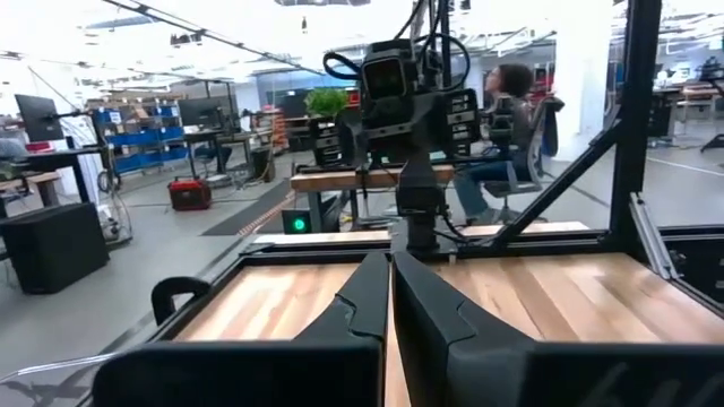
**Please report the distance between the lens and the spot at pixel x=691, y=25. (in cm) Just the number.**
438.7

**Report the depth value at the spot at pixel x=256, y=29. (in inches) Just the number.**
198.0

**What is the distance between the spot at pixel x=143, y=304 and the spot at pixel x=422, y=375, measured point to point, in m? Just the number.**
2.776

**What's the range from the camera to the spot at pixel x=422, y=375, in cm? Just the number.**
7.3

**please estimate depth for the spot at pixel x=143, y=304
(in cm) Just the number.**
236.0

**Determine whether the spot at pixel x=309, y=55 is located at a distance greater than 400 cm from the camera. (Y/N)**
Y

